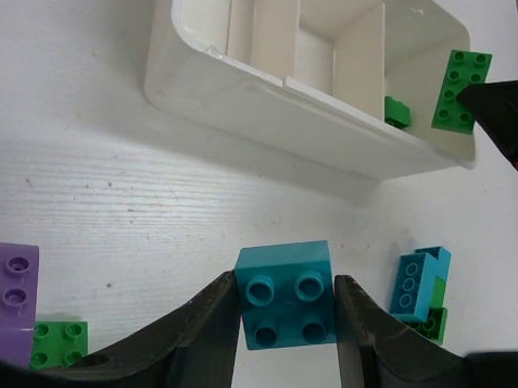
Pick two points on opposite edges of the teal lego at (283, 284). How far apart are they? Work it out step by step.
Actual span ≈ 3.5 cm
Opposite edges: (280, 245), (290, 346)
Span in the image = sqrt((290 - 280)^2 + (346 - 245)^2) = 101 px
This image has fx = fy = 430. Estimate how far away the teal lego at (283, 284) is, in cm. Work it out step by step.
Distance from the camera = focal length * actual span / span in the image = 430 * 3.5 / 101 = 14.9 cm
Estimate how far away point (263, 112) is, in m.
0.28
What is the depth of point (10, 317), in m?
0.17
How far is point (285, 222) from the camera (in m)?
0.34
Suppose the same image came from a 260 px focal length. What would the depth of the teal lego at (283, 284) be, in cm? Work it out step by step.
Distance from the camera = focal length * actual span / span in the image = 260 * 3.5 / 101 = 9.0 cm
